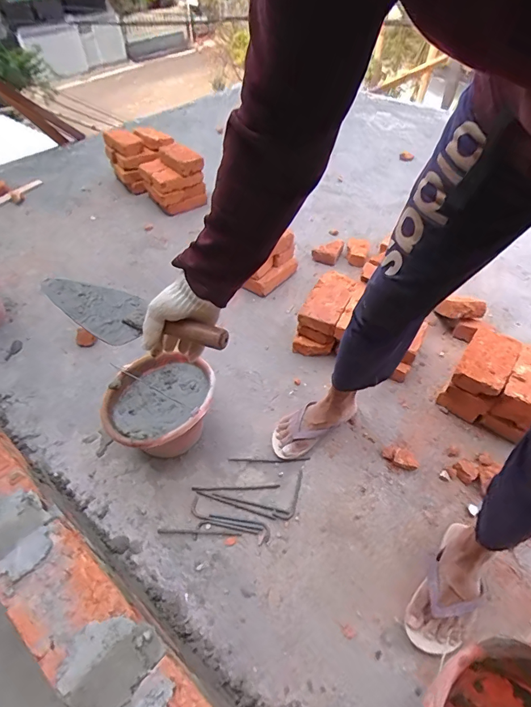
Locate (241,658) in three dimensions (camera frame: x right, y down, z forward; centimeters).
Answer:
(-4.1, 53.3, 68.2)

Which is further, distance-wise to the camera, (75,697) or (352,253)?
(352,253)

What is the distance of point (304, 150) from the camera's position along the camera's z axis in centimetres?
37.3

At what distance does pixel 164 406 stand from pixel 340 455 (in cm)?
43.2

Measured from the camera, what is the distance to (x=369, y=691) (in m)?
0.66

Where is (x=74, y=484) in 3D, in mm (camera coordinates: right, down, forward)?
(-431, 295, 881)

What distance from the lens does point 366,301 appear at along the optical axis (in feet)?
2.05

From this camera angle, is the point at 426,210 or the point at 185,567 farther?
the point at 185,567

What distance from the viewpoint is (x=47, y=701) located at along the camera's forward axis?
627 mm

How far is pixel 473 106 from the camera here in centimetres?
45.7

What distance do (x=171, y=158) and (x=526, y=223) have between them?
57.70 inches

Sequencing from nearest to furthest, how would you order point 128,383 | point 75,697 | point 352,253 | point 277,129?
point 277,129, point 75,697, point 128,383, point 352,253

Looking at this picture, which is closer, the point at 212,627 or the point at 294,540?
the point at 212,627

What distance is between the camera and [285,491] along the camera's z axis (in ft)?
2.87

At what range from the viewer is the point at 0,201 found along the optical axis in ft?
5.28

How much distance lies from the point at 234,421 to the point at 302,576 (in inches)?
14.98

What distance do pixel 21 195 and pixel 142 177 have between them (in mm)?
500

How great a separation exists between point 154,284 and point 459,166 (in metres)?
1.08

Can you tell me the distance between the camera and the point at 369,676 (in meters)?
0.67

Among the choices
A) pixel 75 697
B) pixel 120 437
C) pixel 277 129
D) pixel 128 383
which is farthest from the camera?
pixel 128 383

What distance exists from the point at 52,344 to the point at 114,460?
443mm

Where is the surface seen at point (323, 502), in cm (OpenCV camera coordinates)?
(12.7, 33.1, 86.6)

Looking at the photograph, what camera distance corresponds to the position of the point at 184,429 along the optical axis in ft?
2.66
